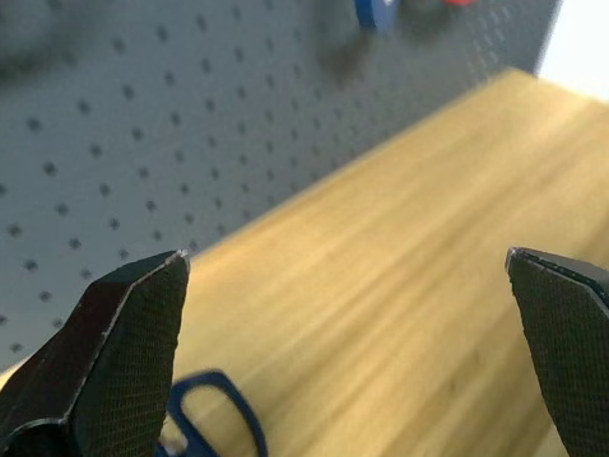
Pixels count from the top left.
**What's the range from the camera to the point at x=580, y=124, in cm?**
Roughly 52.2 cm from the viewpoint.

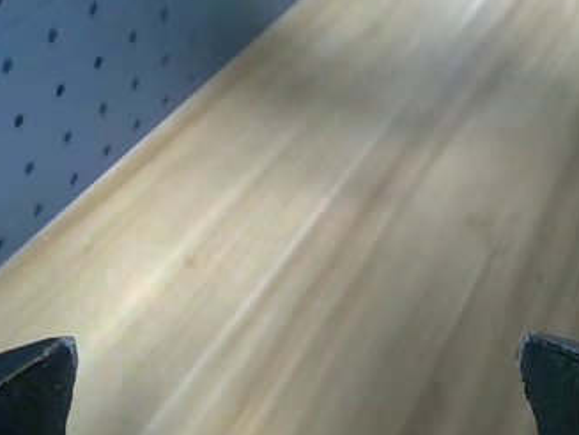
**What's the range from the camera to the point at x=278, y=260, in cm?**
Roughly 31.8 cm from the viewpoint.

